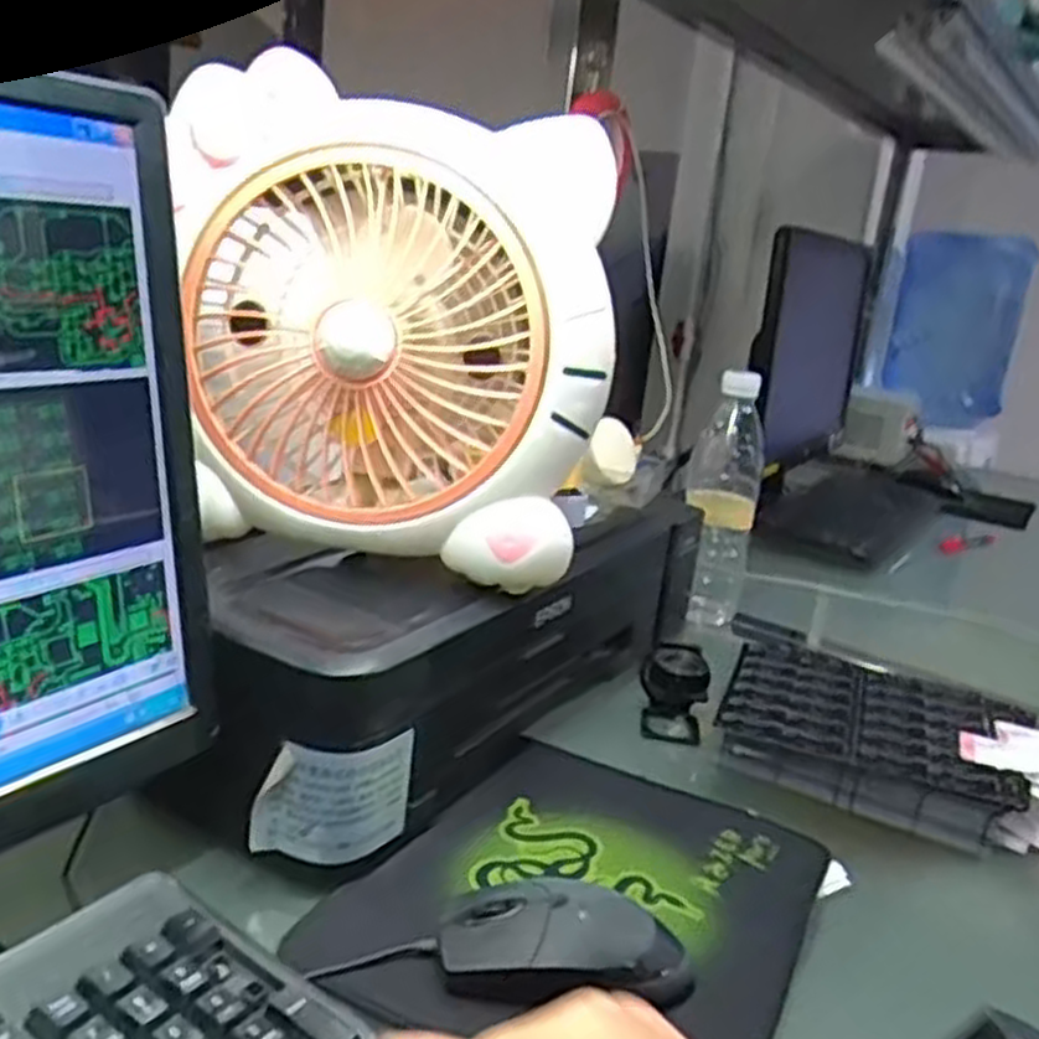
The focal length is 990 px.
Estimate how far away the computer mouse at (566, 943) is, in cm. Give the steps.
Edges: (436, 951), (688, 954)
Real size ≈ 11.3 cm
Apparent size = √((688 − 436)² + (954 − 951)²) = 252 px
Distance = focal length × real size / apparent size = 990 × 11.3 / 252 = 44.4 cm
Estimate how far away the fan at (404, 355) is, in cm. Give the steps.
Edges: (308, 57), (311, 542)
Real size ≈ 26.8 cm
Apparent size = √((311 − 308)² + (542 − 57)²) = 485 px
Distance = focal length × real size / apparent size = 990 × 26.8 / 485 = 54.7 cm
